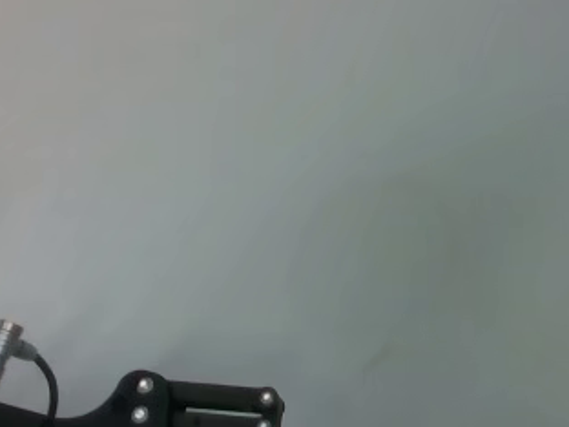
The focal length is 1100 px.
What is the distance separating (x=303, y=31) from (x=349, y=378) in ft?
0.704

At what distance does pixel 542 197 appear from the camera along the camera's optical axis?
1.615 ft

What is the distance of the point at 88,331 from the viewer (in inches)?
21.86

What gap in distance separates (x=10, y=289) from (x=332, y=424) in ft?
0.679

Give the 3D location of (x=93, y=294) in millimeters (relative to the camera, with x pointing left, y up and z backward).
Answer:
(95, -41, -566)

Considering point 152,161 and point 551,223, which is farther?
point 152,161

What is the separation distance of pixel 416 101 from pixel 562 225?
11.0 centimetres

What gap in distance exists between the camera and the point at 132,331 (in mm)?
544

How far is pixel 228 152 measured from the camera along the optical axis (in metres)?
0.584

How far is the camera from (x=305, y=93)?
1.918ft

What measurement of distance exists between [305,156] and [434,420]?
0.545 ft

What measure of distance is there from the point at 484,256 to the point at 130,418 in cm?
18.9

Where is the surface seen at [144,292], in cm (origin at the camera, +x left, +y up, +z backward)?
(6.8, -3.9, -55.4)

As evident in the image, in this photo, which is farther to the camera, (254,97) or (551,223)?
(254,97)

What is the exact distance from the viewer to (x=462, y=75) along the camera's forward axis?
550mm

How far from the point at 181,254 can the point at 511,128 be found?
0.571 ft

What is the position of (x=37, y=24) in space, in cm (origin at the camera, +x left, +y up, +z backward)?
(14.7, 11.3, -70.1)

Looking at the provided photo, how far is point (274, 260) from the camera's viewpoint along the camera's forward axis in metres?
0.533

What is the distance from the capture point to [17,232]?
611mm

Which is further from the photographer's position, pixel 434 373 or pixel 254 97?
pixel 254 97

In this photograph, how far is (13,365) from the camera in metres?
0.561
